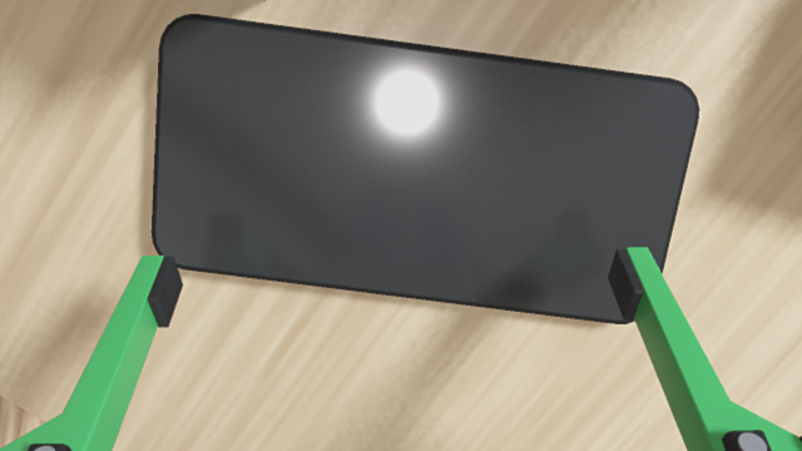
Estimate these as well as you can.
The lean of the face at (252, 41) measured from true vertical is 90 deg.
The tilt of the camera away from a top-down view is 13 deg.
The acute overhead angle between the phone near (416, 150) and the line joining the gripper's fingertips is 8 deg.
